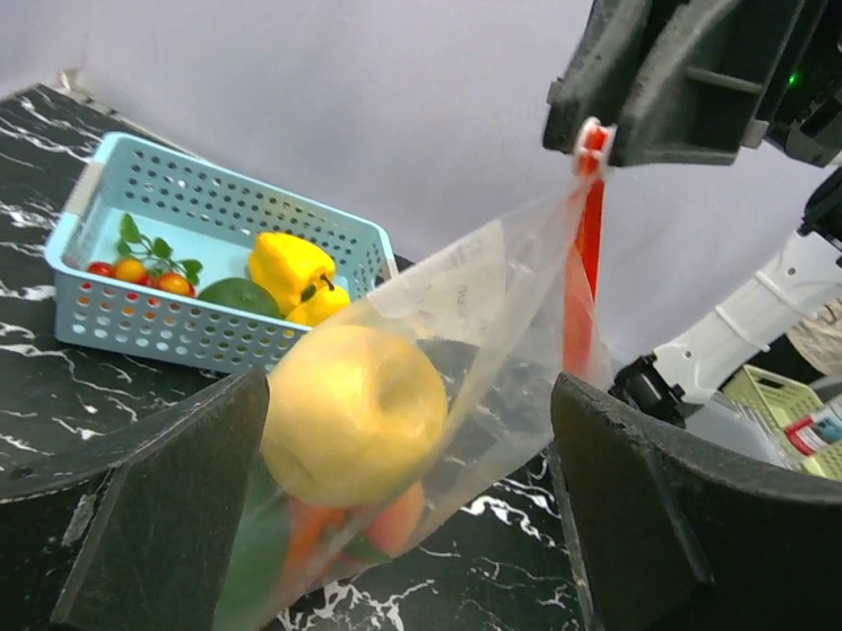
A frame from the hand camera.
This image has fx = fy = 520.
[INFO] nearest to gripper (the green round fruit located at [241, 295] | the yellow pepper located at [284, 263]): green round fruit
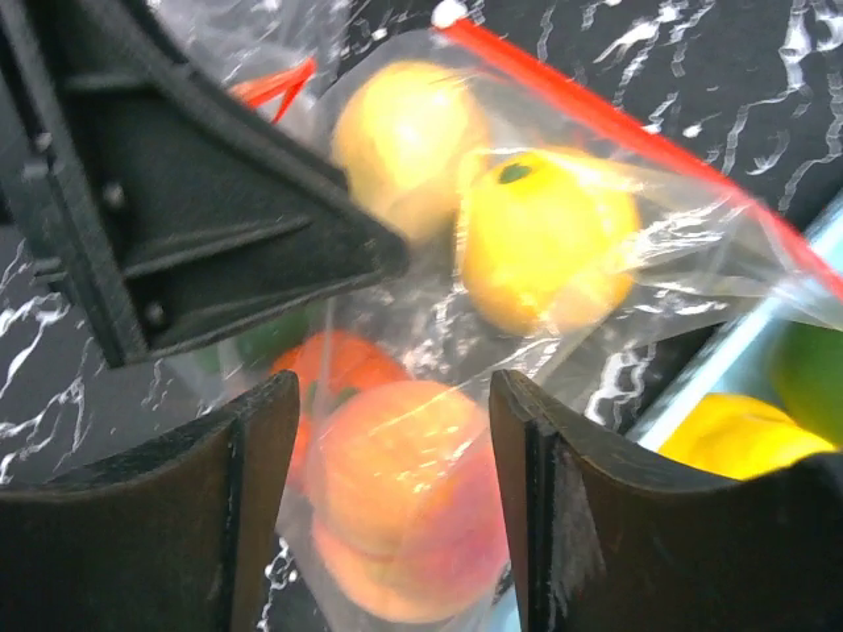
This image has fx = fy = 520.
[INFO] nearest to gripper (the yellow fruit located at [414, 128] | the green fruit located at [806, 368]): yellow fruit
